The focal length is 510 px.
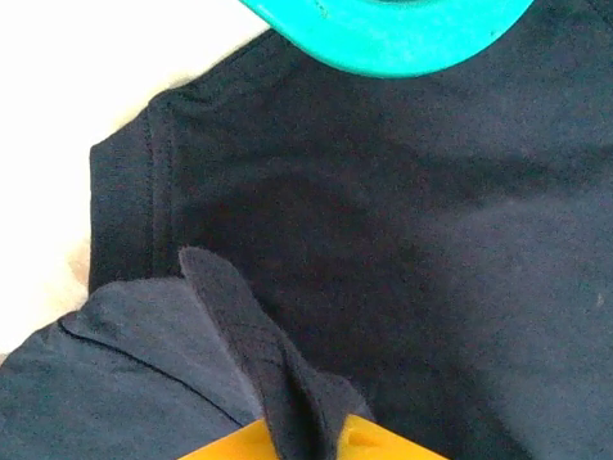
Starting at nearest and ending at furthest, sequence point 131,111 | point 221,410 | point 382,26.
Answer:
1. point 382,26
2. point 131,111
3. point 221,410

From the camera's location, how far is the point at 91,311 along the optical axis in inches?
8.01

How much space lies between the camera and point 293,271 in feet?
0.712

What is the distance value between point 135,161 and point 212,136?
0.106 ft

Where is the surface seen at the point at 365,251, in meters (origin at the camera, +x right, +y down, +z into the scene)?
(0.026, 0.009, 0.218)

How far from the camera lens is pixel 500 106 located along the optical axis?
0.696ft

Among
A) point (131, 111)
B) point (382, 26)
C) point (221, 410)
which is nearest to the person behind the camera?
point (382, 26)

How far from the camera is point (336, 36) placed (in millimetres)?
99

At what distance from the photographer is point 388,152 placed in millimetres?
211

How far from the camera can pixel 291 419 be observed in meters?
0.076

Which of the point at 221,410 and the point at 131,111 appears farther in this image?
the point at 221,410

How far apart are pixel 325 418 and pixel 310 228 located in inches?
5.50

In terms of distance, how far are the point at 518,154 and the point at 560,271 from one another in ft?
0.194

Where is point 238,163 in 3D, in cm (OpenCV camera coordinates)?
(-2.7, -2.6, 20.5)

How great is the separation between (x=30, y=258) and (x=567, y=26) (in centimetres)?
23.9

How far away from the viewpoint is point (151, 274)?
0.210 metres

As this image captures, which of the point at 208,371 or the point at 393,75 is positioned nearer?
the point at 393,75

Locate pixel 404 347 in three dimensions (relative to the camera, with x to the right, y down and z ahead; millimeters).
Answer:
(45, 54, 229)

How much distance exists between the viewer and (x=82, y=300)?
0.211m

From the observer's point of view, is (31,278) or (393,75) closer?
(393,75)

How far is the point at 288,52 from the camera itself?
0.651 ft

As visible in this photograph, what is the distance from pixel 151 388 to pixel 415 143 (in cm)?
15.2

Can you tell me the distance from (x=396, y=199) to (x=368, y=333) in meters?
0.061
